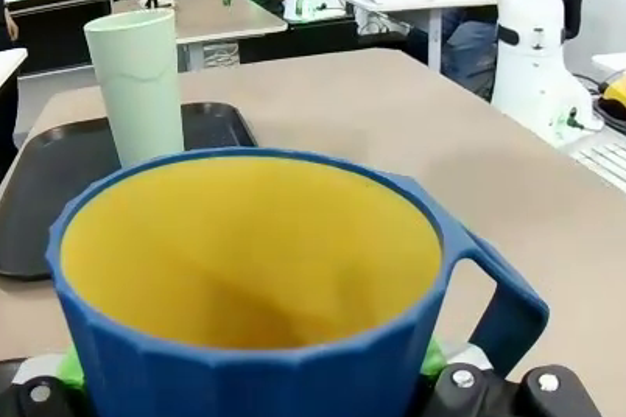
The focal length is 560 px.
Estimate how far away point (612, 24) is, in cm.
251.6
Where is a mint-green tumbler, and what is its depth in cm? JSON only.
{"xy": [133, 44], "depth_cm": 49.0}
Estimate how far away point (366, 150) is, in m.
0.581
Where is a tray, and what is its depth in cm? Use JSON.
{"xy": [63, 161], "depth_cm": 61.5}
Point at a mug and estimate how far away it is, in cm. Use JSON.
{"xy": [249, 293], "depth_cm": 14.1}
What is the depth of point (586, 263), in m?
0.358
